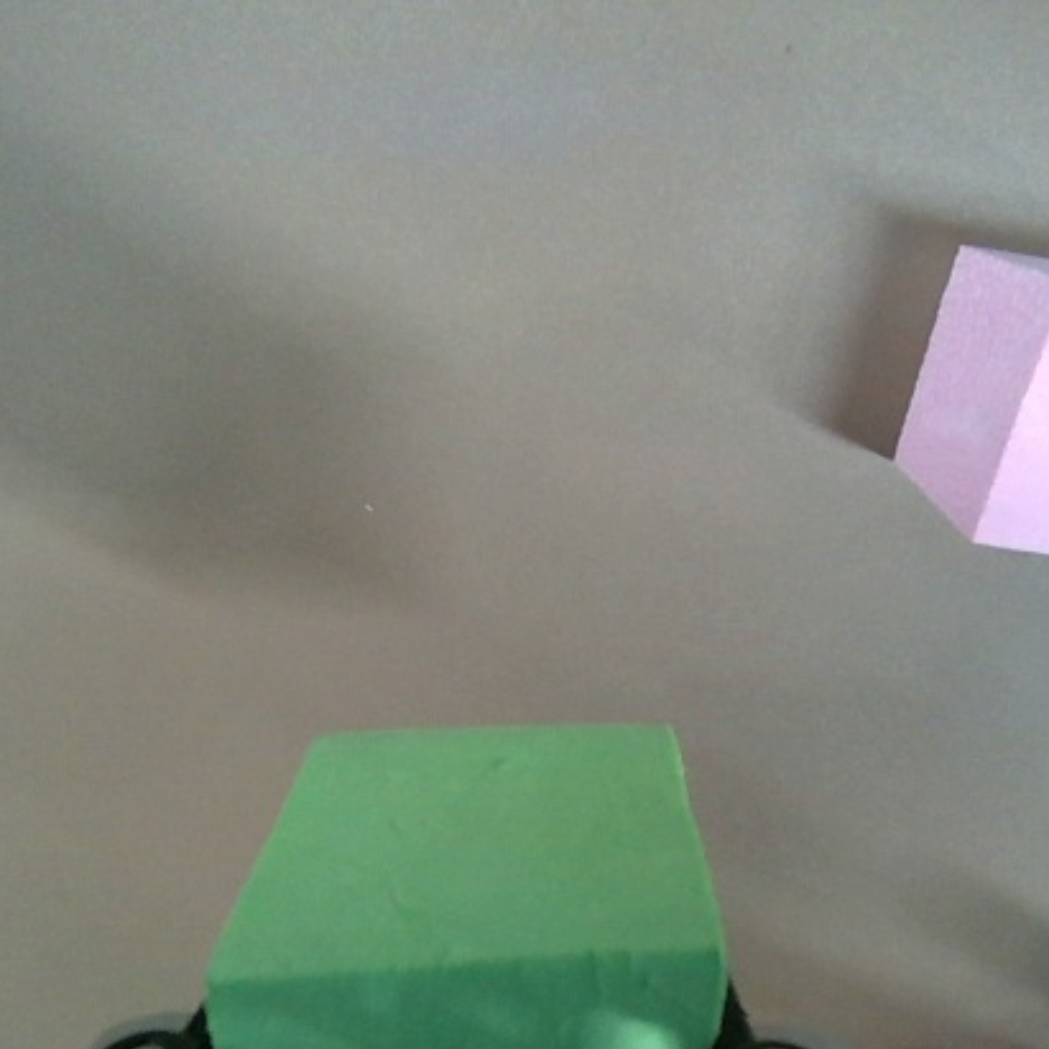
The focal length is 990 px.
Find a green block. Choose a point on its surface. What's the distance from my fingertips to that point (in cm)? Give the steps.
Where the fingertips would meet: pixel (486, 997), depth ≈ 16.4 cm
Green block: pixel (470, 976), depth ≈ 11.1 cm
Ahead = object depth - fingertip depth = 11.1 - 16.4 = -5.3 cm
Right of the fingertips ≈ 0.2 cm
Down from the fingertips ≈ -2.3 cm
Straight-line distance = sqrt(ahead^2 + right^2 + down^2) = sqrt((-5.3)^2 + 0.2^2 + (-2.3)^2) = 5.8 cm
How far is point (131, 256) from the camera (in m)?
0.260
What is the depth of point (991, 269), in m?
0.237
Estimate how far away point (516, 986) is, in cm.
11.2
